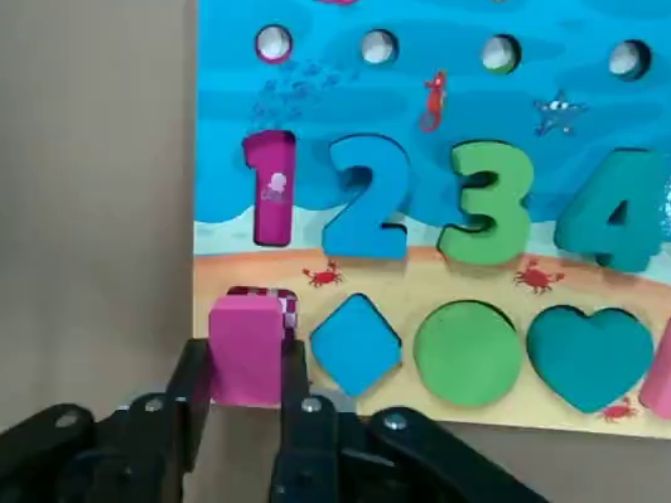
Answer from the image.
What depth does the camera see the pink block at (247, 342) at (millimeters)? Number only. 148
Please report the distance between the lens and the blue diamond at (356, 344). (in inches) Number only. 6.5
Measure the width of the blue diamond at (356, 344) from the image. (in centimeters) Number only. 2.7
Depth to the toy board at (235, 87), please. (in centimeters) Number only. 15.7
